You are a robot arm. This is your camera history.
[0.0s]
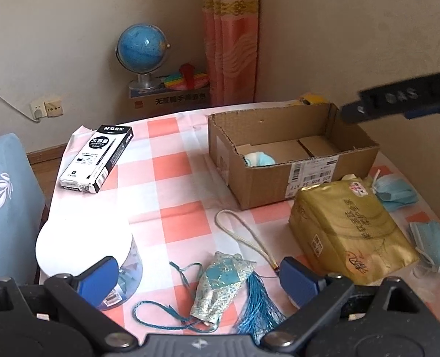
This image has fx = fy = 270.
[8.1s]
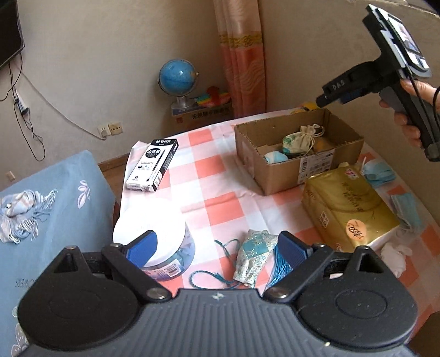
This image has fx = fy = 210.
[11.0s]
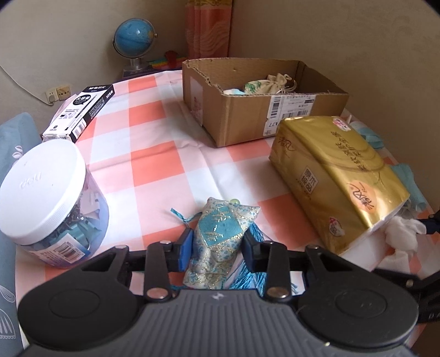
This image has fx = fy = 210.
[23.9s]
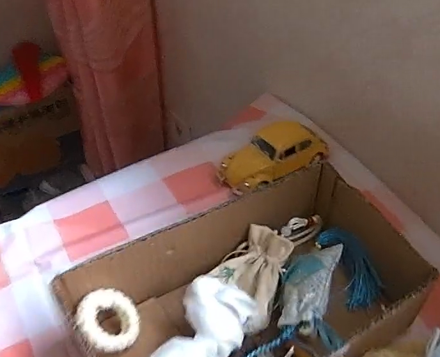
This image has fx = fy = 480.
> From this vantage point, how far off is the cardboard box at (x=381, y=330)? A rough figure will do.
about 293 mm
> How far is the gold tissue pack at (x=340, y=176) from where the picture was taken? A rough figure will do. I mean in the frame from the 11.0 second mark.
about 145 mm
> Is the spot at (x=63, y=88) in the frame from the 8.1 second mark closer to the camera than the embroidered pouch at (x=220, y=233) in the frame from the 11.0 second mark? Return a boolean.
false
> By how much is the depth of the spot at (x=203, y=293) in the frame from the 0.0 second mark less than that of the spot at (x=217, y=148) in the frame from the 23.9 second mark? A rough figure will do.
267 mm
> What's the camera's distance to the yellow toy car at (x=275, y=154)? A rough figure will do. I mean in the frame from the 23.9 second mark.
about 452 mm
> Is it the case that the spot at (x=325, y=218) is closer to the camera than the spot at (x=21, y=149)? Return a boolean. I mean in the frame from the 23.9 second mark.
true
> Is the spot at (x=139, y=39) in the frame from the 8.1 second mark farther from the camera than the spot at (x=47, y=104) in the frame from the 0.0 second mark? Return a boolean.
false
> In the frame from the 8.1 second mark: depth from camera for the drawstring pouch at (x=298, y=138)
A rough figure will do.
about 408 mm
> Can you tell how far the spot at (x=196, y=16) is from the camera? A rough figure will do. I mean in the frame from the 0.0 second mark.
about 1122 mm
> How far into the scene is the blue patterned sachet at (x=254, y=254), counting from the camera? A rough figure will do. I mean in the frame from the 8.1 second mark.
about 250 mm
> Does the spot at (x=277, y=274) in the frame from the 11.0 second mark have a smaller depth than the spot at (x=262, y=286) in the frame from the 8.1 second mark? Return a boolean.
true
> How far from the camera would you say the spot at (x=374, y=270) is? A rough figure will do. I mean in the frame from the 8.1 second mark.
about 68 mm
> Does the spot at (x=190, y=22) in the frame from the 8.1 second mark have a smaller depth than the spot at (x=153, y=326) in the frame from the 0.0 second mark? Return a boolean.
false
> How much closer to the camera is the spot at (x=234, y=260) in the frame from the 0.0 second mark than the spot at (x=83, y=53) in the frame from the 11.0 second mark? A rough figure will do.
515 mm
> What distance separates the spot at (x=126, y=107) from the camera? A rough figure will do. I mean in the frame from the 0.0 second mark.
about 1300 mm
